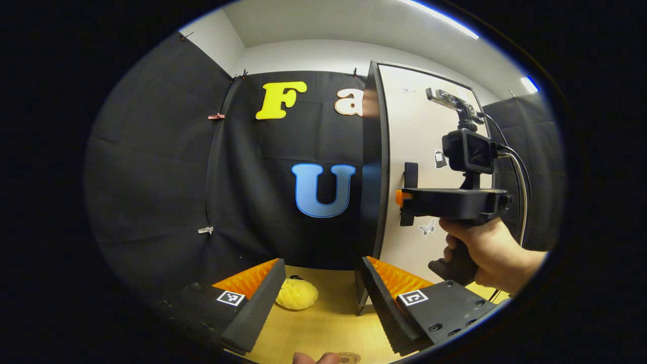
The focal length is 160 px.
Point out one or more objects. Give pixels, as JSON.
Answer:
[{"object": "bare wooden table", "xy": [323, 323]}]

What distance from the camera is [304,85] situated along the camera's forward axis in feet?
2.873

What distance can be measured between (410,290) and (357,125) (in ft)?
3.116

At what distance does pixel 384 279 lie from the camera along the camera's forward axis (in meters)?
0.095

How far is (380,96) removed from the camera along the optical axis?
34.7 cm

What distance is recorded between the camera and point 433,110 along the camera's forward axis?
0.316m

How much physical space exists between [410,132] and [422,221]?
24.6 cm

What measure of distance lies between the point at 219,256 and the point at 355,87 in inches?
59.75

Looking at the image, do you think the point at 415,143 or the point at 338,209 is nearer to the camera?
the point at 415,143

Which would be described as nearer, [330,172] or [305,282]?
[305,282]

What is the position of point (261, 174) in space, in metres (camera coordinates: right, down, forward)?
(-0.346, -0.065, 0.865)

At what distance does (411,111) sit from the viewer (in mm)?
329

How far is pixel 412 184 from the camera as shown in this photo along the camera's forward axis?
0.993ft

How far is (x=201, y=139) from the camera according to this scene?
26.63 inches

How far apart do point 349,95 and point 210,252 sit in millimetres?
1386

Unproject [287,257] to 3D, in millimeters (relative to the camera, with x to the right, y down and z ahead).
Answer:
(-213, 499, 880)

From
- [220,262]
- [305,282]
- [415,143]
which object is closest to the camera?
[415,143]

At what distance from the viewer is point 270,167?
87.2 centimetres
